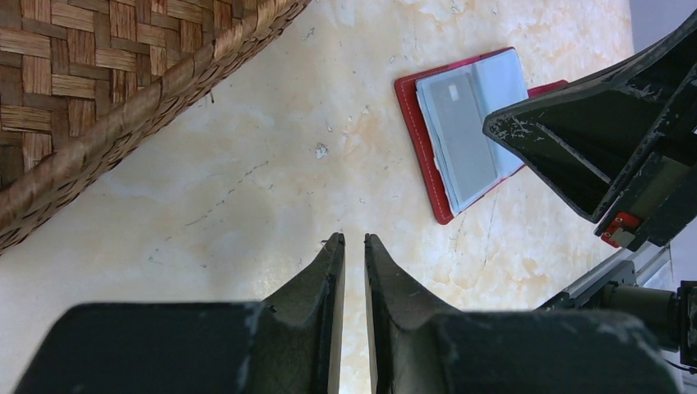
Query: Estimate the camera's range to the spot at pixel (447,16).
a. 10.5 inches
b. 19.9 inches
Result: a
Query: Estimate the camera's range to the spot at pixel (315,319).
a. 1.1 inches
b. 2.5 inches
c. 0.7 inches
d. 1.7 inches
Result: b
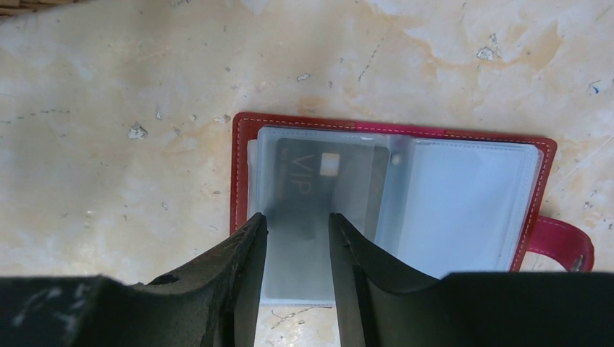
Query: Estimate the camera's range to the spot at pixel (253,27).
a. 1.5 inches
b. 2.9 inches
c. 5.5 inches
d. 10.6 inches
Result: c
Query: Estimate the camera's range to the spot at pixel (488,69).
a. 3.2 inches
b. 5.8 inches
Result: b
